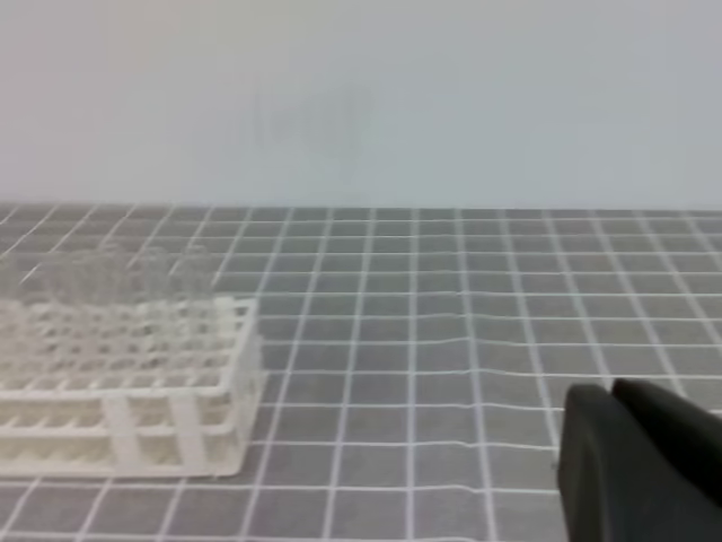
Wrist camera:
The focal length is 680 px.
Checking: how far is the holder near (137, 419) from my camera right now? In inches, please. 16.3
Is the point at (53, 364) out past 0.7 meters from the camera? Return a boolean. false
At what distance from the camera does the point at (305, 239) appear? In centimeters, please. 72.4
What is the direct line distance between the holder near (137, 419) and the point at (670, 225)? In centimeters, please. 56.9
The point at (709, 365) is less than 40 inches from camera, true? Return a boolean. true
